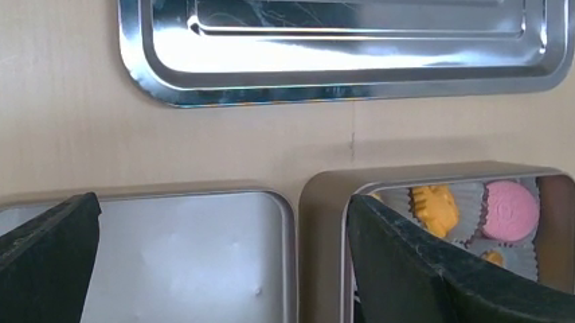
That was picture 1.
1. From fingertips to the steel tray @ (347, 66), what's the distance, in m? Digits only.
0.216
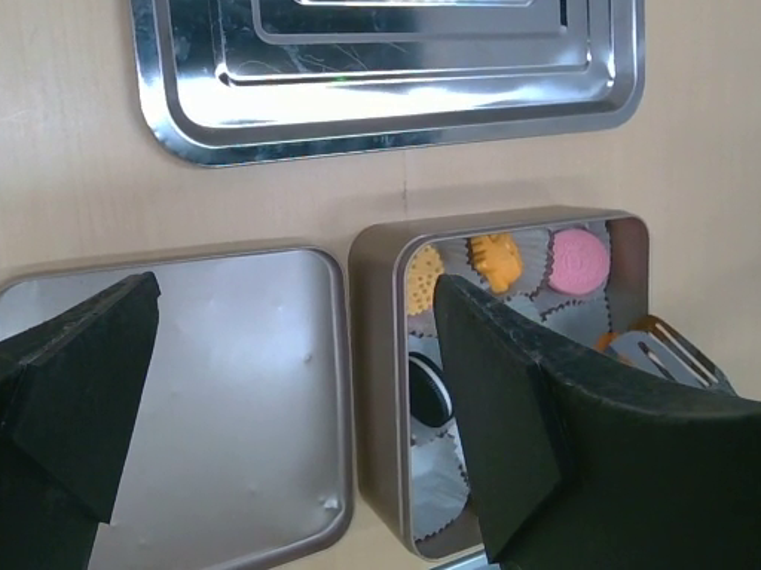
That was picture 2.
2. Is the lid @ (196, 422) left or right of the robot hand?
left
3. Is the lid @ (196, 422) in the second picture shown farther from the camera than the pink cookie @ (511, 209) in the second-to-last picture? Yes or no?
no
